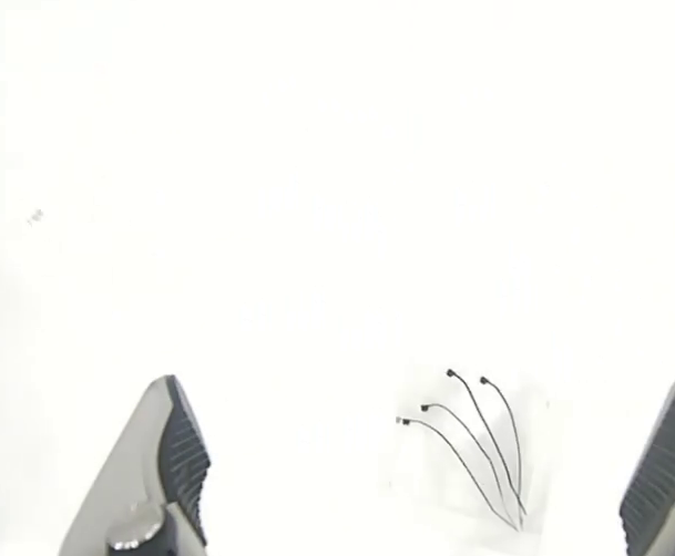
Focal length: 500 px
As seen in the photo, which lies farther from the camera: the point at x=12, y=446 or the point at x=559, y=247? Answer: The point at x=12, y=446.
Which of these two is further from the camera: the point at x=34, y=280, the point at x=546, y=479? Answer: The point at x=34, y=280.
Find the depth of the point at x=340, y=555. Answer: 11.4 inches.
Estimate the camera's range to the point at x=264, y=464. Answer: 12.3 inches.
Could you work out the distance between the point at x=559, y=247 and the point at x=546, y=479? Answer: 5.6 inches.
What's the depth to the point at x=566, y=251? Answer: 11.5 inches.
